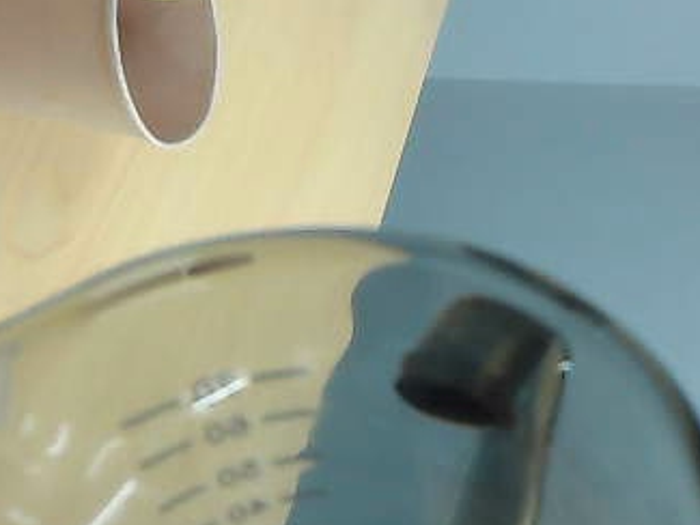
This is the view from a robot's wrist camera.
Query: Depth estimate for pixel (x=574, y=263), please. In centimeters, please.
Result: 230.5
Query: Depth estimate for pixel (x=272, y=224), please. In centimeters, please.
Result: 68.6
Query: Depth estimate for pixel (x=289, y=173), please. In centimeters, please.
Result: 70.8
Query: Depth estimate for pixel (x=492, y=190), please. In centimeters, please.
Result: 255.4
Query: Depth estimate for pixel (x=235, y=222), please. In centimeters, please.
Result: 63.4
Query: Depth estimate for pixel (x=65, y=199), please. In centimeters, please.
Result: 46.7
